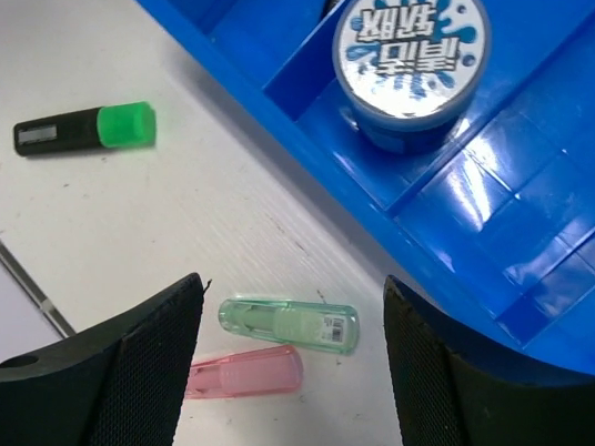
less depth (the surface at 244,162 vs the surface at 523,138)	surface at 523,138
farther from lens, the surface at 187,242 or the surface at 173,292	surface at 187,242
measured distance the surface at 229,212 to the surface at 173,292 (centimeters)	15
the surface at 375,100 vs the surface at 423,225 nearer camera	surface at 375,100
